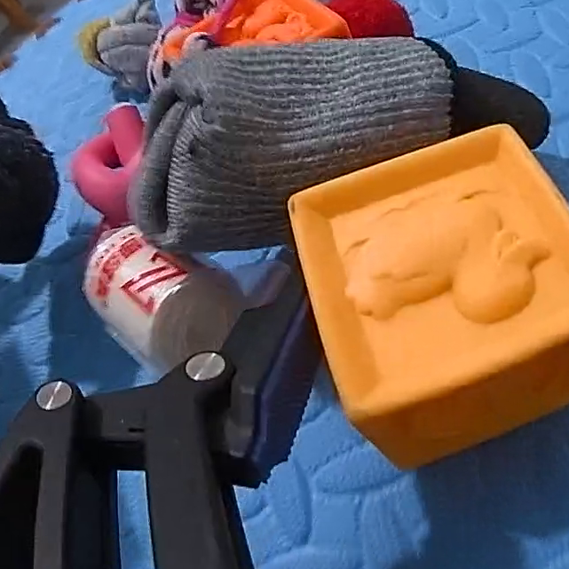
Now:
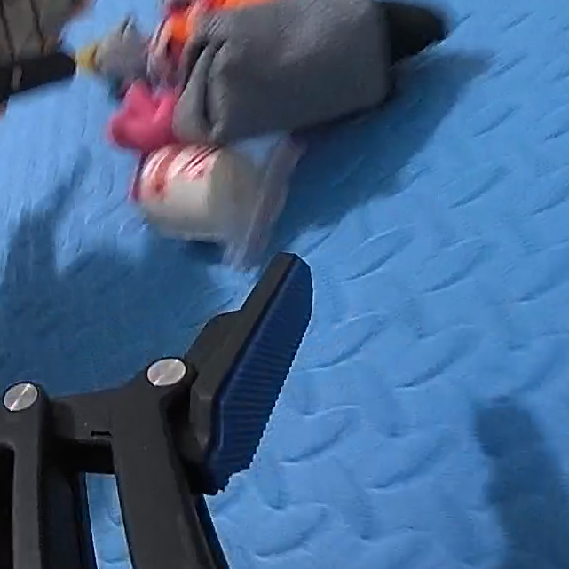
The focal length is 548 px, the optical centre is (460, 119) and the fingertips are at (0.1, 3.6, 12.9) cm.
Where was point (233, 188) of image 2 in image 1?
[189, 327]
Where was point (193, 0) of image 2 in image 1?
[208, 8]
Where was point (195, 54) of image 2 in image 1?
[163, 109]
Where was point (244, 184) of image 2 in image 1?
[209, 320]
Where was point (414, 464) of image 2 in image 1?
out of view
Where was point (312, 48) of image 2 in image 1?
[336, 134]
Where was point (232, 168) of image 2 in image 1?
[193, 299]
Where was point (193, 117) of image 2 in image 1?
[146, 206]
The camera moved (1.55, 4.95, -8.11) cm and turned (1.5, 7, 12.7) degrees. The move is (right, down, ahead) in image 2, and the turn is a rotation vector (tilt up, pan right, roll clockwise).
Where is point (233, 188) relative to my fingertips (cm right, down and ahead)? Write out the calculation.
Match in image 1: (189, 327)
Lens distortion: too large to triangulate
Depth by eye ≈ 19.9 cm
Right of the camera ≈ -8.8 cm
Down from the camera ≈ 2.7 cm
From the fingertips = (right, down, depth) - fingertips = (-8.8, 2.7, 19.9) - (0.1, 3.6, 12.9) = (-8.9, -0.9, 7.0) cm
Between the fingers? no
